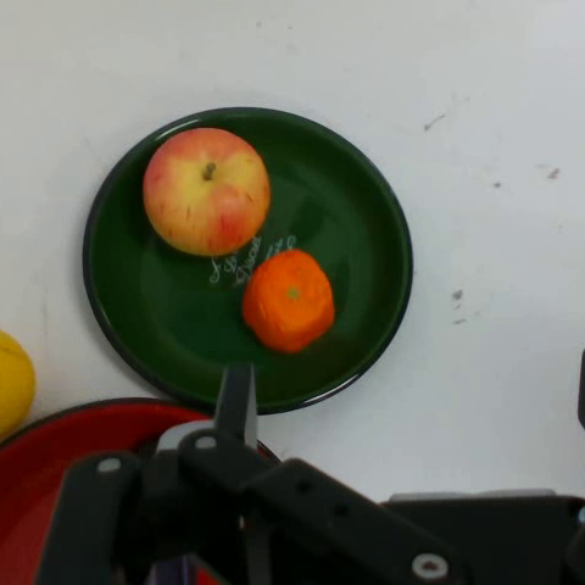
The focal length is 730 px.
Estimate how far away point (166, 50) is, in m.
0.580
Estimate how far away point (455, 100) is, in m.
0.595
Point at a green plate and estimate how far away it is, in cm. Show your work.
Pixel: (166, 305)
Edges: (84, 245), (411, 273)
Size in the image = sqrt((411 - 84)^2 + (273 - 245)^2) = 328 px
Real size ≈ 21.8 cm
Depth = focal length * real size / size in the image = 730 * 21.8 / 328 = 48.5 cm
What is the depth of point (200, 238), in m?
0.469
